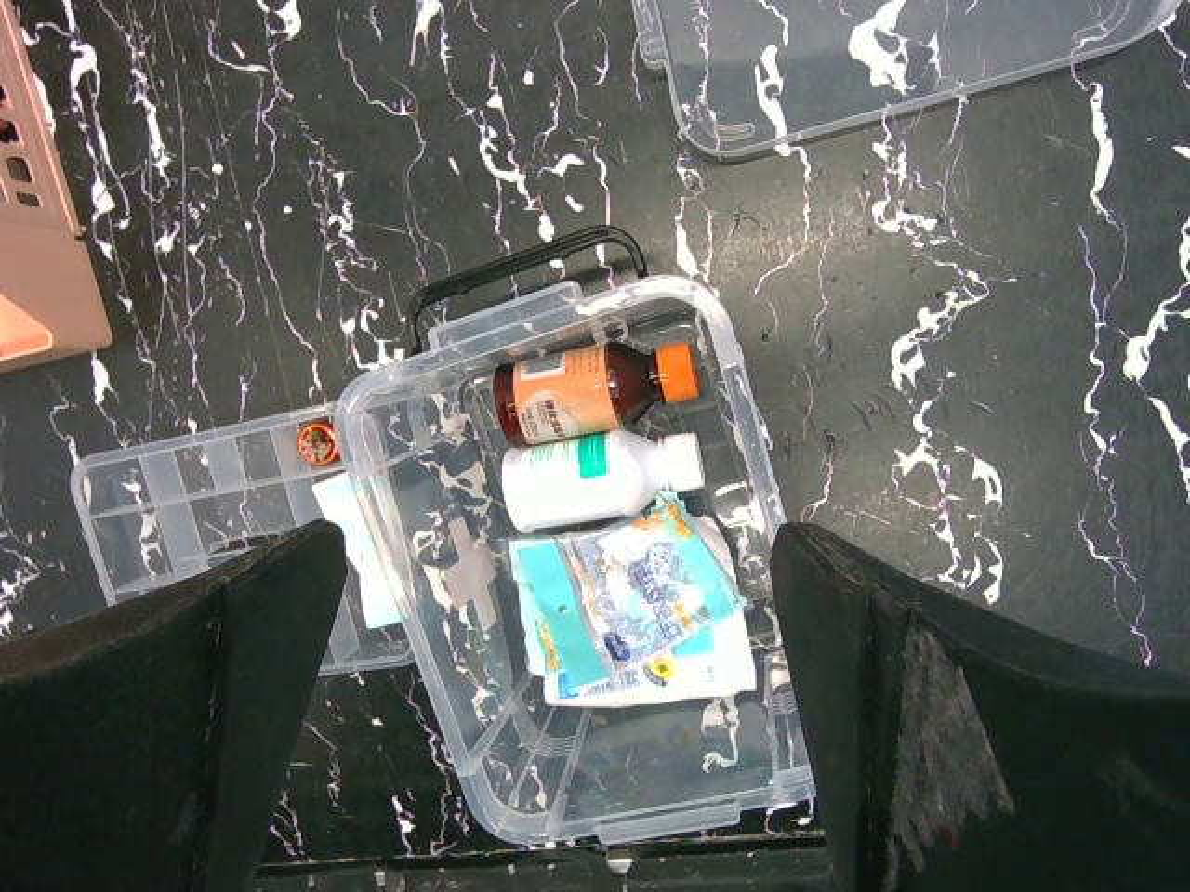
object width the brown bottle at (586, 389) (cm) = 4.2
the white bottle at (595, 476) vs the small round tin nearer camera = white bottle
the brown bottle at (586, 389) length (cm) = 10.1
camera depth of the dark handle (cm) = 31.2
